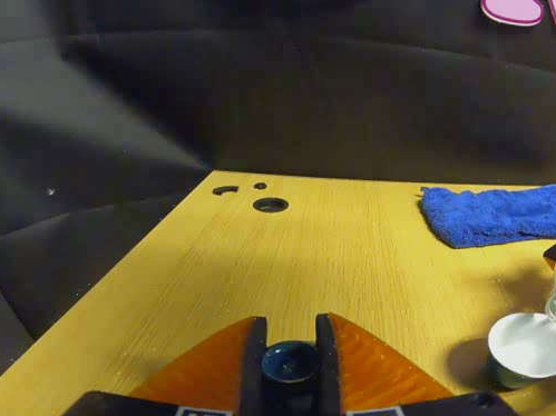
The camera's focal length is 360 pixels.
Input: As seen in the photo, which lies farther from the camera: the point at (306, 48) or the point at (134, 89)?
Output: the point at (134, 89)
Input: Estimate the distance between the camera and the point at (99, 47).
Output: approx. 49.8 cm
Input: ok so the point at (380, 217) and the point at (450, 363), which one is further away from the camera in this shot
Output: the point at (380, 217)
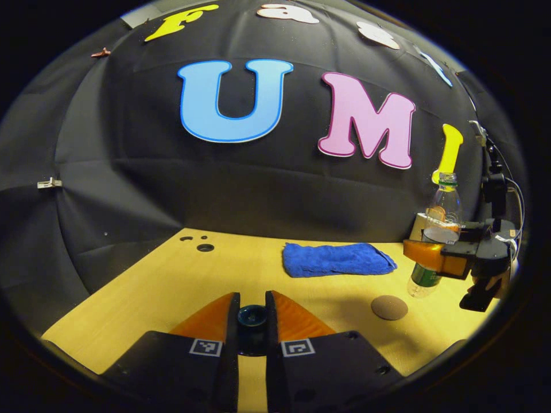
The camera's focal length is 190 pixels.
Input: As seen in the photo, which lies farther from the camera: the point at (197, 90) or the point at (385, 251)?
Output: the point at (385, 251)
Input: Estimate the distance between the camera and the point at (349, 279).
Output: approx. 41.8 cm
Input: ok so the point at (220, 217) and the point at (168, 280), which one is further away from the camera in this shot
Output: the point at (220, 217)
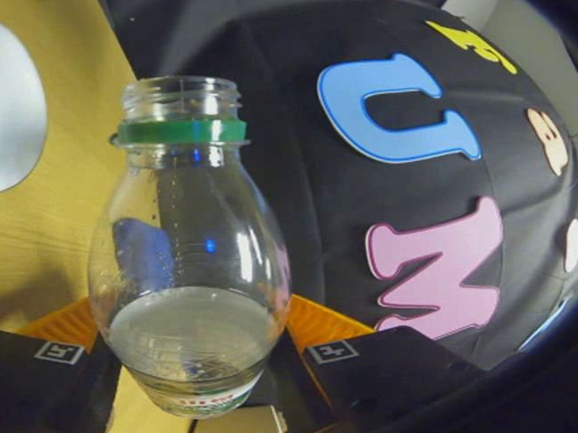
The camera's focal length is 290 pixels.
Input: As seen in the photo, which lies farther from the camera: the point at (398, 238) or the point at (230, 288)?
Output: the point at (398, 238)
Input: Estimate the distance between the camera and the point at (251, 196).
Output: approx. 7.7 cm
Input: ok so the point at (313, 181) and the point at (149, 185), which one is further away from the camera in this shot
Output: the point at (313, 181)
